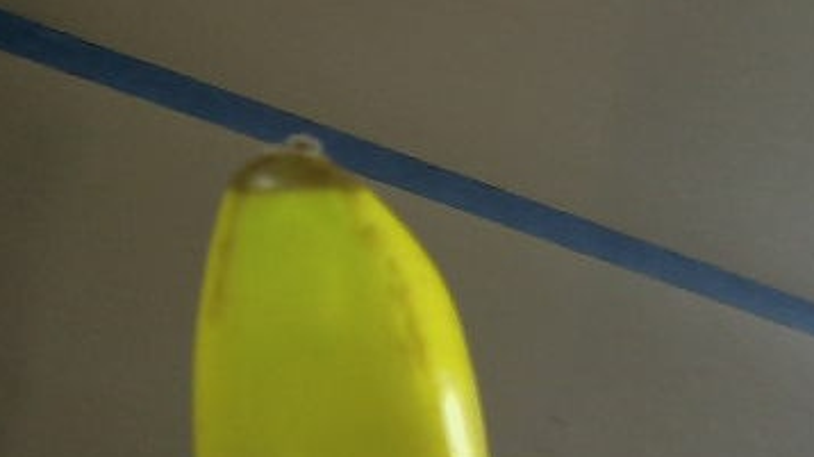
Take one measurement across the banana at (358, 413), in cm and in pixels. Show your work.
True span ≈ 3.8 cm
Opposite edges: (196, 443), (475, 392)
Span in the image = √((475 - 196)² + (443 - 392)²) = 284 px
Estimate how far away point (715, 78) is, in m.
0.348
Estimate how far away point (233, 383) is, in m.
0.134
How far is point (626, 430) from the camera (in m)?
0.326
